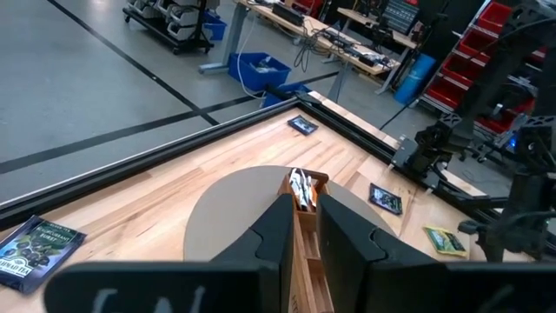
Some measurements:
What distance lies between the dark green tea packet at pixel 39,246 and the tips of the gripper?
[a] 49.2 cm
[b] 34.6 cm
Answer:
[b]
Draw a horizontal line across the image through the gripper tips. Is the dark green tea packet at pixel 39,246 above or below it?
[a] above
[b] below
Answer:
[b]
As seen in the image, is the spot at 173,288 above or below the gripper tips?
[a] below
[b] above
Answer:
[a]
